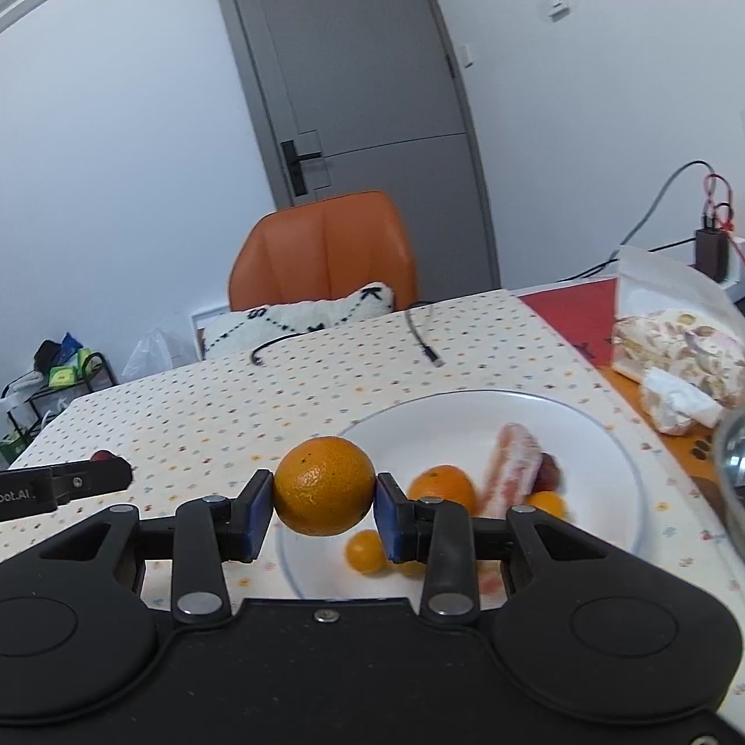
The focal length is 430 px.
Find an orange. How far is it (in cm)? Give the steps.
Pixel: (324, 485)
Endpoints: (324, 436), (324, 536)
Size in pixels = 536 - 436 = 100 px
True size ≈ 3.1 cm
Depth = focal length * true size / size in pixels = 430 * 3.1 / 100 = 13.3 cm
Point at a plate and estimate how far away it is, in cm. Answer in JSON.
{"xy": [601, 453], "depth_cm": 21.6}
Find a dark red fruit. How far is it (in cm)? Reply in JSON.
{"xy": [551, 471], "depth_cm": 22.8}
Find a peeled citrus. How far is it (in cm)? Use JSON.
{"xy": [512, 470], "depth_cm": 21.9}
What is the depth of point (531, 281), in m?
1.474
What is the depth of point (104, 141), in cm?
147.6
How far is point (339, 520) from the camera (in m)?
0.121
